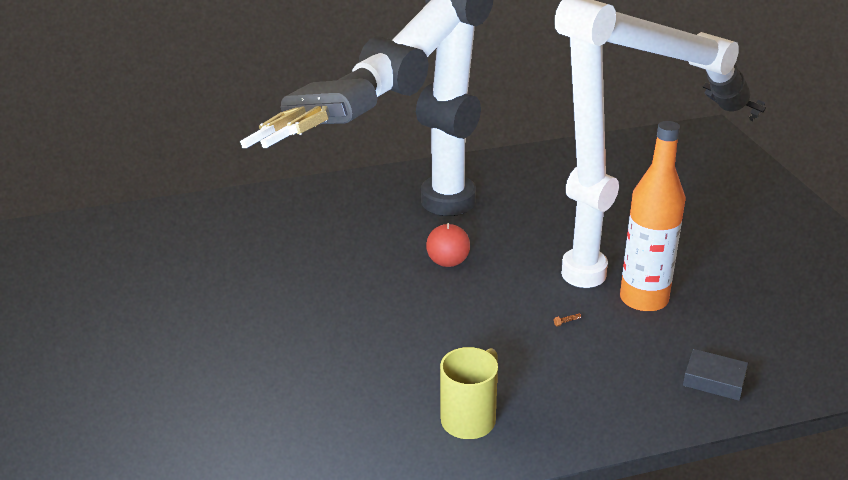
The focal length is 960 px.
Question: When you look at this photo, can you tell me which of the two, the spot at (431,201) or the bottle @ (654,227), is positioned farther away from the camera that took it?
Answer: spot at (431,201)

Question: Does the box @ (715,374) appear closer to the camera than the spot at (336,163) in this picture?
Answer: yes

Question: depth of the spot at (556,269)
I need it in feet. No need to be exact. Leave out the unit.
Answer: 5

